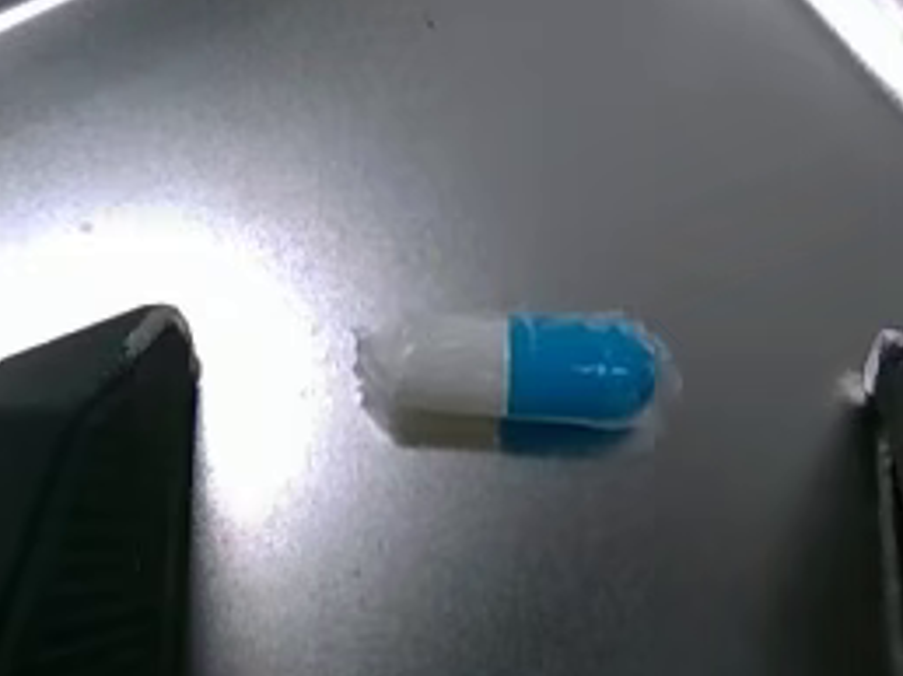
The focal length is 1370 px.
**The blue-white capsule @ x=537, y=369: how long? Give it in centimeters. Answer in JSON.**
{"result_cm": 2.3}

